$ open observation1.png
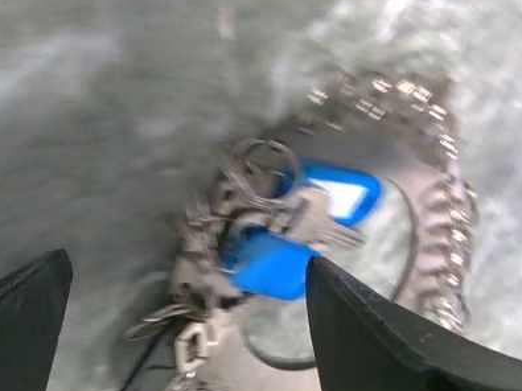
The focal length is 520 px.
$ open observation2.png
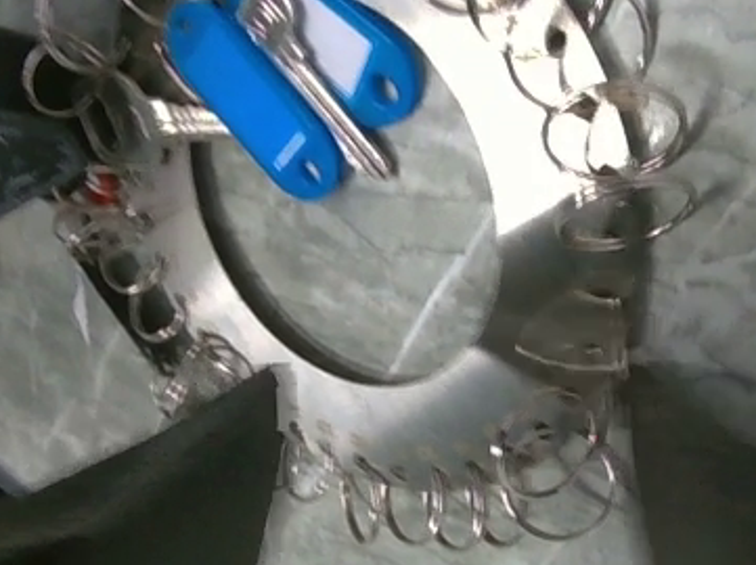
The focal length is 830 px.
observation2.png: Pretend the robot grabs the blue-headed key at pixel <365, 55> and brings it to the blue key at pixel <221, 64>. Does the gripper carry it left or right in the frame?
Left
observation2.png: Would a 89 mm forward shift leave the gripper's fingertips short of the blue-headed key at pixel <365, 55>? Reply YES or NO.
NO
